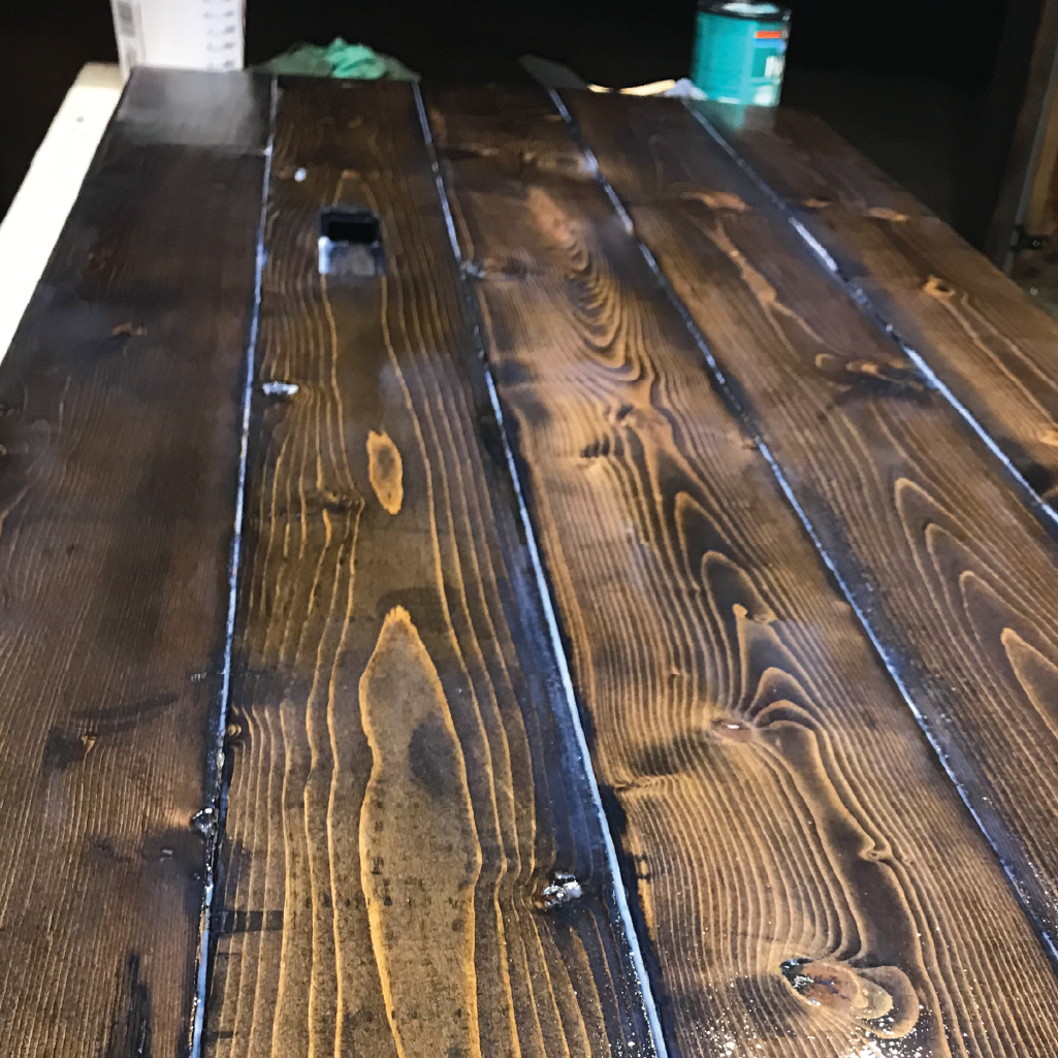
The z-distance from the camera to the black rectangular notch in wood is 4.3 ft.
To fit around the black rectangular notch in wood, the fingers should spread 0.2 ft.
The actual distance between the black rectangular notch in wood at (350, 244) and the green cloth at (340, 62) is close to 2.4 ft.
